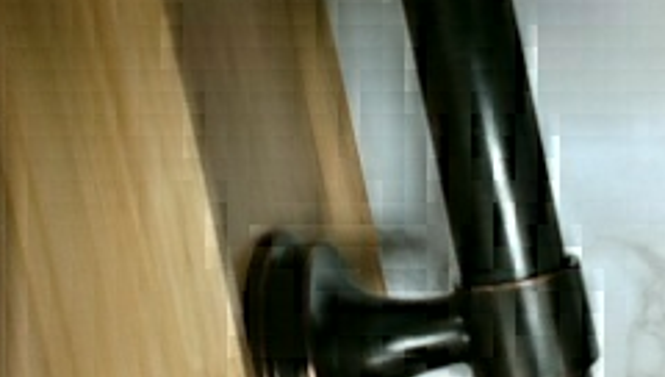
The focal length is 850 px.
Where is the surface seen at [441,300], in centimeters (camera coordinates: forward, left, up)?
(16.8, -2.1, -2.2)

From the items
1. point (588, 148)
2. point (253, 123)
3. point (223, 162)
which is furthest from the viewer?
point (588, 148)

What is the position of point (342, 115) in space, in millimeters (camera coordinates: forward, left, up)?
(243, -3, 21)

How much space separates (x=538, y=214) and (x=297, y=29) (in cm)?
9.4

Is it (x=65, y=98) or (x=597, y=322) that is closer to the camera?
(x=65, y=98)

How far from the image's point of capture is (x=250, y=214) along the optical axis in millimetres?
164

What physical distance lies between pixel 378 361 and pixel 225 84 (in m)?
0.060

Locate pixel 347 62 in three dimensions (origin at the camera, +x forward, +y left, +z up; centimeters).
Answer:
(24.8, -0.4, 3.7)

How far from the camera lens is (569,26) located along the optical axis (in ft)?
0.776

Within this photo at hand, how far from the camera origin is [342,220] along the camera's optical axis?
23.3cm

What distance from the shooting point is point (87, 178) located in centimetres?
12.8

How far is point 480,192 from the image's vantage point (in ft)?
0.517

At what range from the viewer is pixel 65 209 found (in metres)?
0.129

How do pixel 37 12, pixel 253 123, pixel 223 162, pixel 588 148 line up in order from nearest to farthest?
pixel 37 12
pixel 223 162
pixel 253 123
pixel 588 148

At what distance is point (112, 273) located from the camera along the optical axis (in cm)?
12.9

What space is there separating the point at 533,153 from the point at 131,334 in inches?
3.04

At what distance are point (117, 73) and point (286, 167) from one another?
73 mm

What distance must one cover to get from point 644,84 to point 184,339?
0.526 feet

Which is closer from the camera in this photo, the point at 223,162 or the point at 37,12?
the point at 37,12

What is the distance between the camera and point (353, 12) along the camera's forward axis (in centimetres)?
24.6

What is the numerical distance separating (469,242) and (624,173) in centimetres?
9.8

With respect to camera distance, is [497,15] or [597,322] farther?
[597,322]

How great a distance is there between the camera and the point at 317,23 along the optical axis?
236 mm
